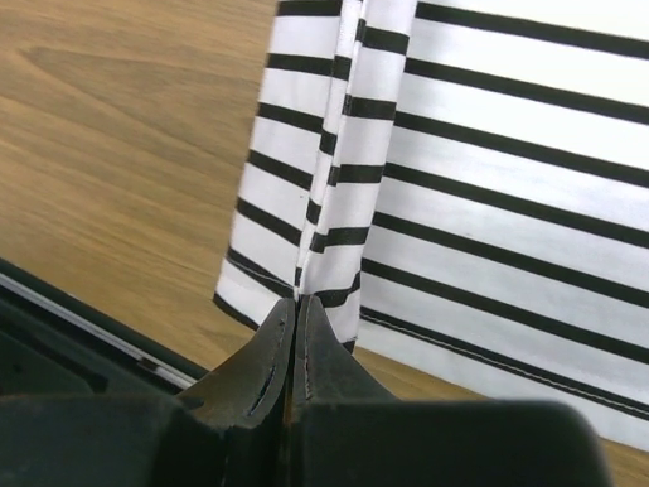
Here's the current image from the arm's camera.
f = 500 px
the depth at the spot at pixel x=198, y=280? Approx. 22 cm.
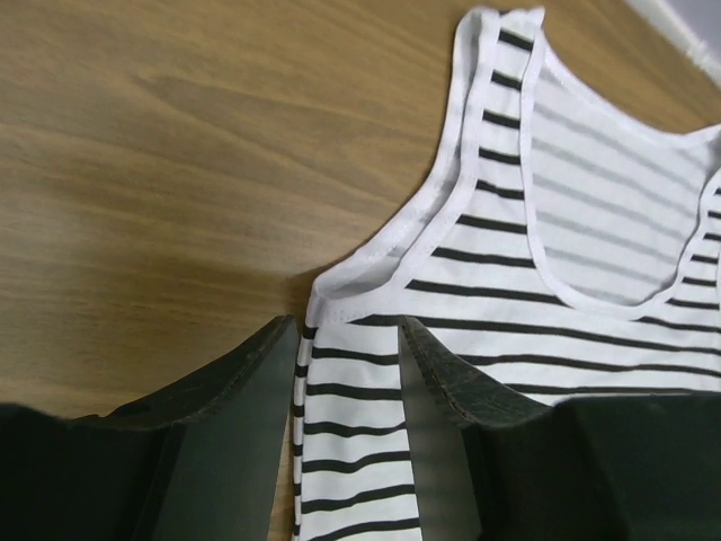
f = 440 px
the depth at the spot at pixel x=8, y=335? Approx. 14 cm.
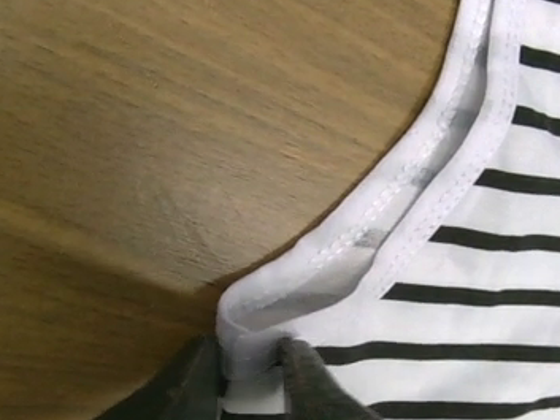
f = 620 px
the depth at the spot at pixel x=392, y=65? Approx. 16 cm.
